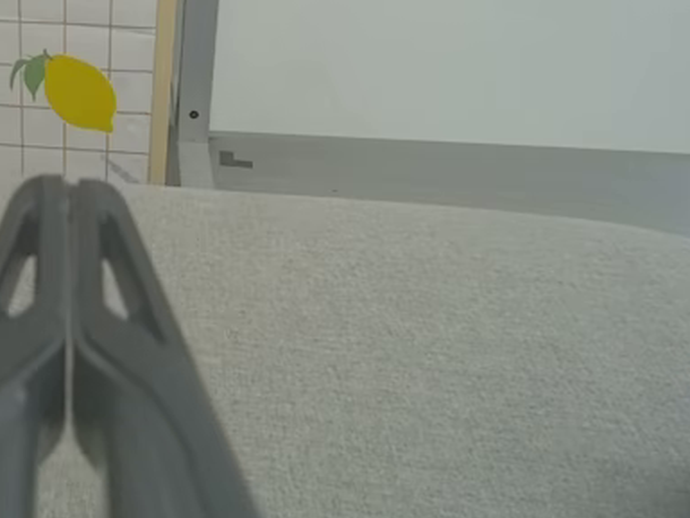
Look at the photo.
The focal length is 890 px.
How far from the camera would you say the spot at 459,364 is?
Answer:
39.1 cm
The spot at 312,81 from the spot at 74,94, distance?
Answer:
33.7 cm
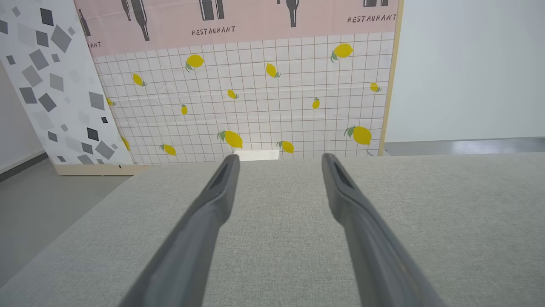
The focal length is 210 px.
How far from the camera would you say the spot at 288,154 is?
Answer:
101.4 cm
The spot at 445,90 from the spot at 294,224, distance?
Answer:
113.1 cm
